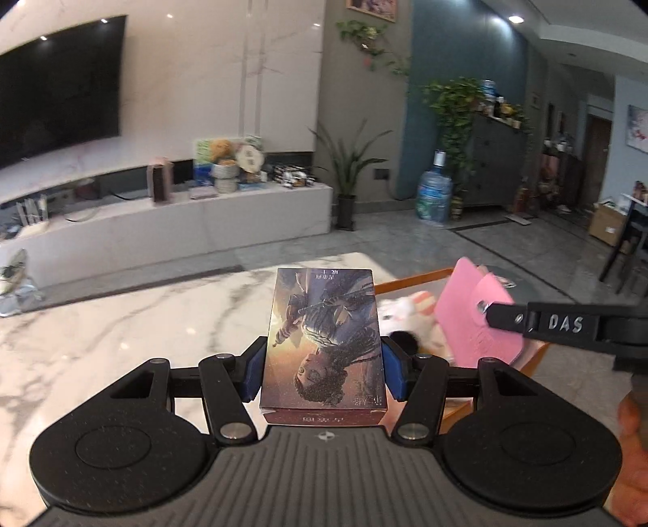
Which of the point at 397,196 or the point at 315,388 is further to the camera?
the point at 397,196

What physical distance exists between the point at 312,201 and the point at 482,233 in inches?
56.25

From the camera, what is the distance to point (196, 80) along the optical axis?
130.2 centimetres

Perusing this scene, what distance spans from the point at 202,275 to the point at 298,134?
1.042 m

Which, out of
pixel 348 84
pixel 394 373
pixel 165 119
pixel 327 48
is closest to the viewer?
pixel 394 373

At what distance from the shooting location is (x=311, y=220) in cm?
178.5

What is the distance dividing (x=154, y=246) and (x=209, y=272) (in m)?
0.343

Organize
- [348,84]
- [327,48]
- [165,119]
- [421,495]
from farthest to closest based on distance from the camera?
[348,84], [327,48], [165,119], [421,495]

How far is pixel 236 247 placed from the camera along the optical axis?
1.621 metres

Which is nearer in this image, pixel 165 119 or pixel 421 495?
pixel 421 495

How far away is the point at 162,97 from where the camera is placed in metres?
1.250

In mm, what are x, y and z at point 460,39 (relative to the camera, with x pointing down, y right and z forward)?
(-2101, 1212, 1931)

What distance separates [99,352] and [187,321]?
166 millimetres

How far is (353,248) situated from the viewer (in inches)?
69.05

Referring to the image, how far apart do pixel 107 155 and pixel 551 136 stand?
5.421 m

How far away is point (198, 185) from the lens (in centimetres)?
158.3

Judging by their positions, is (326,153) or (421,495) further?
(326,153)

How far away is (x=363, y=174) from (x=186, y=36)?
1.554m

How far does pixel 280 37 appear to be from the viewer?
4.547 feet

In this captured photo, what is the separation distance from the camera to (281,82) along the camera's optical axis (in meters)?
1.541

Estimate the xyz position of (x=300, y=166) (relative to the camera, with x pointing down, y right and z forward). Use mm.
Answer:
(-676, -165, 1867)

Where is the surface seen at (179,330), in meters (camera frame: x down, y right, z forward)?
(0.095, -0.237, 0.443)

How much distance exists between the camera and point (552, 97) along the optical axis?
3073 millimetres
